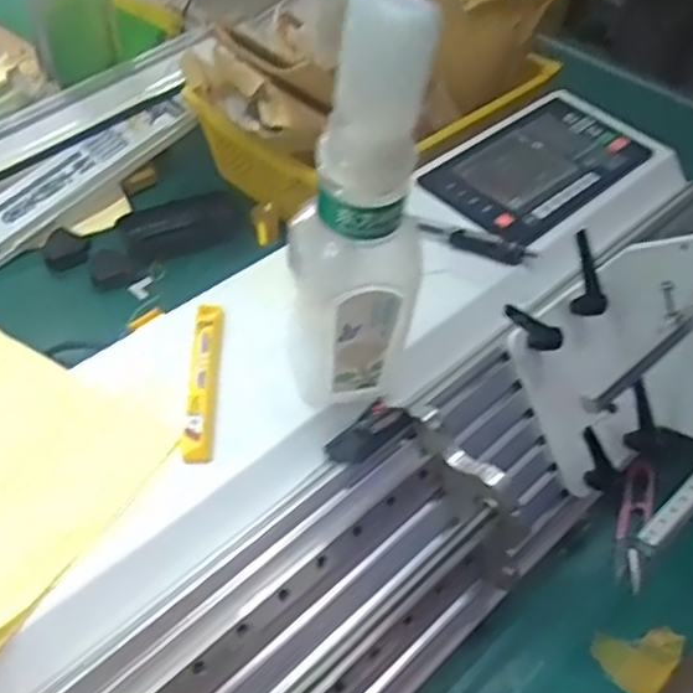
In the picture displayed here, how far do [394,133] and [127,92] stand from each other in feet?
1.822

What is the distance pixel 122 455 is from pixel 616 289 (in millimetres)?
318

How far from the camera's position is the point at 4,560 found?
356 mm

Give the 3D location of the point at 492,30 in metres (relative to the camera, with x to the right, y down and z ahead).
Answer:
(0.135, -0.292, 0.733)

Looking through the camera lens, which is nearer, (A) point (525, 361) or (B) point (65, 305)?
(A) point (525, 361)

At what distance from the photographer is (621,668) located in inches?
18.57

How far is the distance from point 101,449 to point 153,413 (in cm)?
3.2

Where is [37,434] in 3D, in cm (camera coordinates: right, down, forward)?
(-15.6, 4.4, 40.2)

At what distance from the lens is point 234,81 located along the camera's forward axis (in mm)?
641

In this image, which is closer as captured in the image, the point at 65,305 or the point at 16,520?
the point at 16,520

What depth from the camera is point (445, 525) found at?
0.453m

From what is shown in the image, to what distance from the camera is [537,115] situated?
1.962 ft

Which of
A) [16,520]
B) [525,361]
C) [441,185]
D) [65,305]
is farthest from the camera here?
[65,305]

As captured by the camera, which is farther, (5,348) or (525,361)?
(525,361)

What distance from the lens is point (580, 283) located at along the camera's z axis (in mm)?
482

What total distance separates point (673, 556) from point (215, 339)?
1.172 feet

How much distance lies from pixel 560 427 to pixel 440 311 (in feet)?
0.369

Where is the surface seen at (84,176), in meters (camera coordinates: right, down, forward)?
(-0.234, -0.152, 0.719)

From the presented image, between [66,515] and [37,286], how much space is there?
372 millimetres

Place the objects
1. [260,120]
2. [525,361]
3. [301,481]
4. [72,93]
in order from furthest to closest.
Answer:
[72,93] > [260,120] > [525,361] > [301,481]

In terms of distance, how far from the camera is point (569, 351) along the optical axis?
1.649 ft

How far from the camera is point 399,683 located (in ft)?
1.462

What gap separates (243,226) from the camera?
69.0 cm
